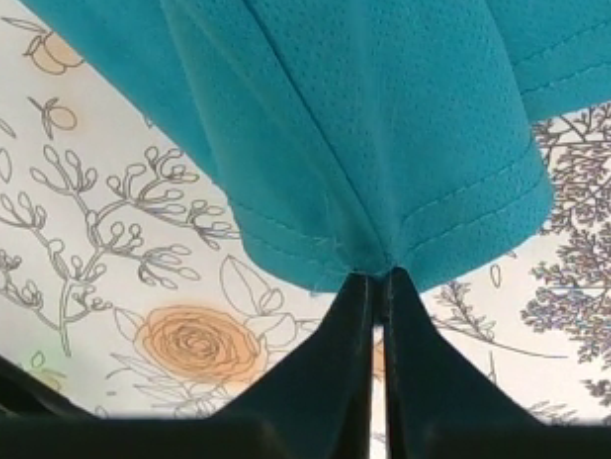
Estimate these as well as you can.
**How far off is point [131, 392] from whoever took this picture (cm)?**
27.5

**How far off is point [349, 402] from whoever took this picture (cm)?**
8.5

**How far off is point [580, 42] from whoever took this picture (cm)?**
14.4

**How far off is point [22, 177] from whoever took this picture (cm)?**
20.8

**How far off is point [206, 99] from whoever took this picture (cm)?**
14.7

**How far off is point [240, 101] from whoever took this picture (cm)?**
14.2

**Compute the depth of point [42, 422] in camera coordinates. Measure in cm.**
3.6

